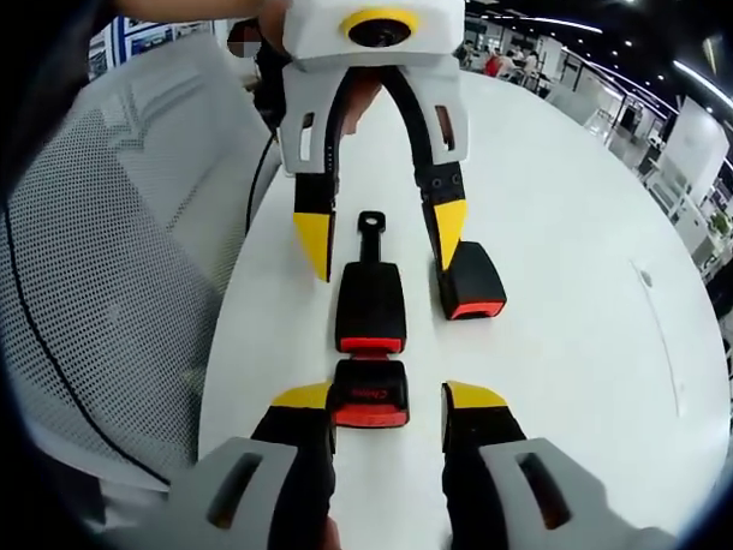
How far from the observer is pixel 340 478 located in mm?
135

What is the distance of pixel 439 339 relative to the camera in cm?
20.2

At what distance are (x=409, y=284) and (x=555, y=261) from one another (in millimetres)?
205

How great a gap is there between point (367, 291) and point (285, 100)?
0.461ft

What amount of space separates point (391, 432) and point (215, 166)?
32.1 cm

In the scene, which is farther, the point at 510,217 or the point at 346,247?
the point at 510,217

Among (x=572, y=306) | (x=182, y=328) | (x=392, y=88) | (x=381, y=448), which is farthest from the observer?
(x=572, y=306)

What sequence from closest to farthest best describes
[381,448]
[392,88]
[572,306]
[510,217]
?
[392,88]
[381,448]
[572,306]
[510,217]

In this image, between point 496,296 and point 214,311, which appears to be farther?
point 214,311

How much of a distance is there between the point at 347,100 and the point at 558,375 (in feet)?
0.91

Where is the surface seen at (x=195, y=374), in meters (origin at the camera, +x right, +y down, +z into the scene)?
(-0.154, 0.087, 0.179)

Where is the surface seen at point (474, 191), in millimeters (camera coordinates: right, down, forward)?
(152, -120, 329)

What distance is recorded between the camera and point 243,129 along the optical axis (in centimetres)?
28.1

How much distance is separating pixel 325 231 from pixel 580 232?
0.41 meters

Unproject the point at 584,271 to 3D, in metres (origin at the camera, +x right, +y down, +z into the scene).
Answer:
(0.295, -0.006, 0.255)

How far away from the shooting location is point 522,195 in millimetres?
336

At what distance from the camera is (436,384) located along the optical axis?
17.9cm

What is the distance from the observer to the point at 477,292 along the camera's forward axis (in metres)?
0.19

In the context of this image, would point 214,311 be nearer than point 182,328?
No

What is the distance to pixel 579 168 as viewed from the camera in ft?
1.47

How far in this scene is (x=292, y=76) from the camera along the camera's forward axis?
0.329ft

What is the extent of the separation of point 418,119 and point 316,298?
6.44 inches

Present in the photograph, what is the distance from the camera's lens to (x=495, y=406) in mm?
80
